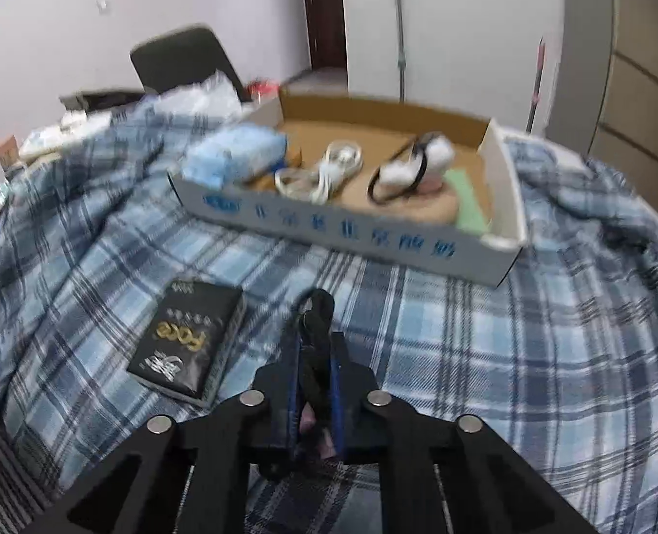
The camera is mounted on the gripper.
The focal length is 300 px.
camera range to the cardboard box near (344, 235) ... 18cm
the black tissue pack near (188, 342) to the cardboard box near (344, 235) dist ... 11cm
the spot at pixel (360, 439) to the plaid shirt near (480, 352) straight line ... 10cm
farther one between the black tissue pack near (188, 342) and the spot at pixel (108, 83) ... The spot at pixel (108, 83)
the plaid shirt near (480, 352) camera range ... 14cm
